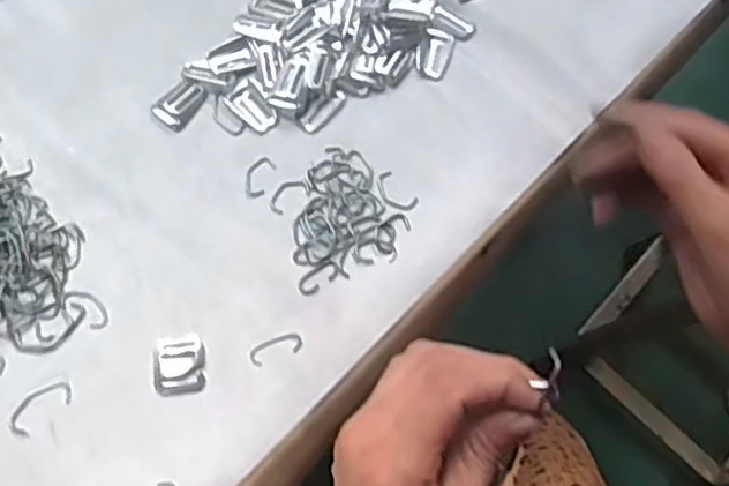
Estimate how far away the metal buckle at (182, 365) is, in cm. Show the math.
Opposite edges: (179, 337), (179, 396)
Real size ≈ 3.8 cm
Size in pixels = 396 - 337 = 59 px
Focal length ≈ 740 px
Depth = focal length × real size / size in pixels = 740 × 3.8 / 59 = 47.7 cm
